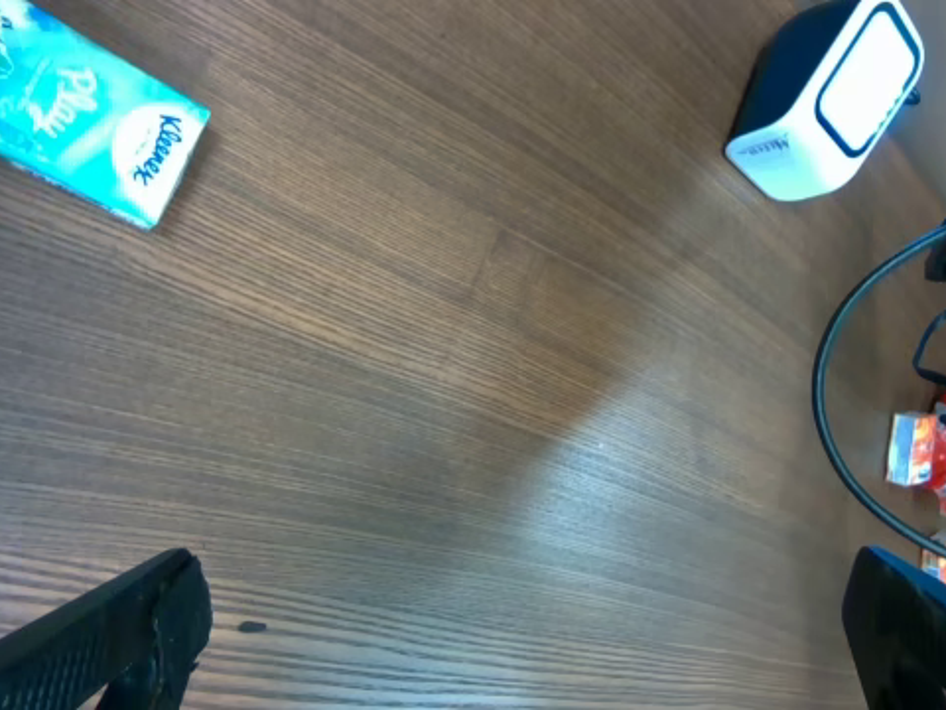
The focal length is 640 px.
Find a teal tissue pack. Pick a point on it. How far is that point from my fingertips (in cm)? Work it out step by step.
Where the fingertips would meet: at (520, 583), depth ≈ 9.5 cm
Teal tissue pack: at (38, 95), depth ≈ 22.0 cm
Forward = object depth - fingertip depth = 22.0 - 9.5 = 12.5 cm
Right of the fingertips ≈ -16.9 cm
Down from the fingertips ≈ -12.5 cm
Straight-line distance = sqrt(forward^2 + right^2 + down^2) = sqrt(12.5^2 + (-16.9)^2 + (-12.5)^2) = 24.5 cm
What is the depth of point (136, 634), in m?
0.079
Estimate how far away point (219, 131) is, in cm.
27.8
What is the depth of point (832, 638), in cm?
65.3
